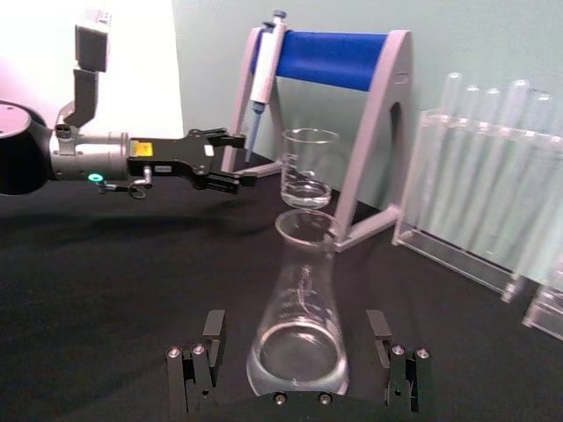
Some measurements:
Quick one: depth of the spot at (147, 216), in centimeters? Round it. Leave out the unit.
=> 53
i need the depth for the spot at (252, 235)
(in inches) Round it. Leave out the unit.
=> 20
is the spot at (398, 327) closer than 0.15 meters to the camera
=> No
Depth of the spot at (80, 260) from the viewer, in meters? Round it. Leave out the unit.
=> 0.43
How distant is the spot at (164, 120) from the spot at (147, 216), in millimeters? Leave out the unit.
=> 655
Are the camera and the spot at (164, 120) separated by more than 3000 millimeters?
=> No
